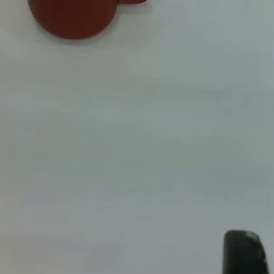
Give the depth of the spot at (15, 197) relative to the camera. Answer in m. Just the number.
0.497

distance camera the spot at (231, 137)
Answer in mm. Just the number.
526

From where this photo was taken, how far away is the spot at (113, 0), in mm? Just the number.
557

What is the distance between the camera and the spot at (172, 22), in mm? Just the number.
589

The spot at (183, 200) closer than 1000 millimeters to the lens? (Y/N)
Y

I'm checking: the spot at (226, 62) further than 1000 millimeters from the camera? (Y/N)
N

